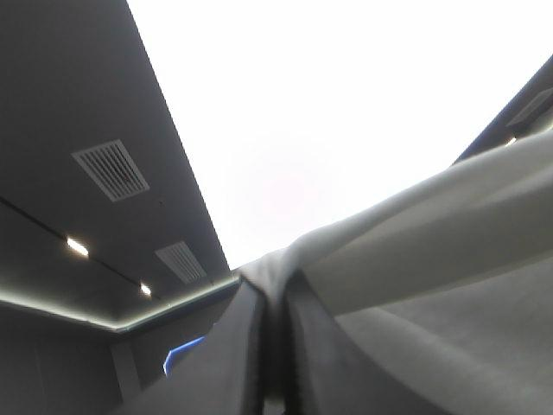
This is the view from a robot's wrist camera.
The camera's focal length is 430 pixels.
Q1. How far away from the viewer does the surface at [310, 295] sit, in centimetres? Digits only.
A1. 9.9

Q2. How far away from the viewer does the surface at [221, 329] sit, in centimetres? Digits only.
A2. 8.5

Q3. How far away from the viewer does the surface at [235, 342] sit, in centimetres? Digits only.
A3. 7.9

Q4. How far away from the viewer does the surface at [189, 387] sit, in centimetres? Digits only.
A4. 6.5

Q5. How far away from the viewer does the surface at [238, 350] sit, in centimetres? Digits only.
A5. 7.7

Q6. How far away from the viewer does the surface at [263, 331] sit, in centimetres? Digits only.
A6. 9.7

